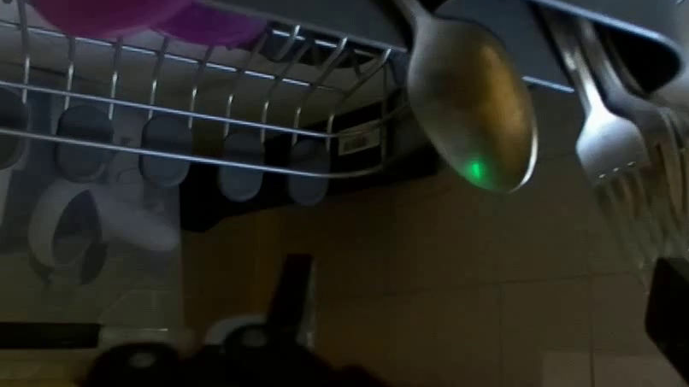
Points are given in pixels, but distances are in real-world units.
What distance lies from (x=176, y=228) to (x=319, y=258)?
0.318m

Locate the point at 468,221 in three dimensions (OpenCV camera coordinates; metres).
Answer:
(0.132, 0.030, 0.660)

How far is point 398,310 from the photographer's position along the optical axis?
74.9 centimetres

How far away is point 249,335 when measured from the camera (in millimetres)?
115

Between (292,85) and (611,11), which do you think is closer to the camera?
(611,11)

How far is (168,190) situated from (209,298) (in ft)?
1.599

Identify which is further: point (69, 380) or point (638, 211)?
point (69, 380)

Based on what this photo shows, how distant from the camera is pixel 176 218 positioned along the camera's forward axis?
0.670 metres

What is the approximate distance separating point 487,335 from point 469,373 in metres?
0.047

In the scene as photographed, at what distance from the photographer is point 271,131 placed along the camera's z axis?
21.84 inches

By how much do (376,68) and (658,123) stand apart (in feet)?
0.958

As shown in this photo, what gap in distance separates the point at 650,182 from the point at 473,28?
10.3cm

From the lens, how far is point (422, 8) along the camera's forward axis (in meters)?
0.230

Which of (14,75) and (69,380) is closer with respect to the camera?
(14,75)

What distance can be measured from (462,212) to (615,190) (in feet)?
1.323

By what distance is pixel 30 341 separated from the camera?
1.791 feet

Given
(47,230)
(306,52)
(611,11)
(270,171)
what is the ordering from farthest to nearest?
1. (47,230)
2. (270,171)
3. (306,52)
4. (611,11)

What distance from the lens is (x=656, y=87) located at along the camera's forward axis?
0.819 ft

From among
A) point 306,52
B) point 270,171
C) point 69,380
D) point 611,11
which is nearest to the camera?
point 611,11

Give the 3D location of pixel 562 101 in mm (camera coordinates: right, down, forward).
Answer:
(199, -84, 569)

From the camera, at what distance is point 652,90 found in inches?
10.01

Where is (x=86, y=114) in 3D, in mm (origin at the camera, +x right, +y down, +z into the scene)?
(-197, -61, 487)

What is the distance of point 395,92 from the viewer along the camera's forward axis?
56.3 centimetres
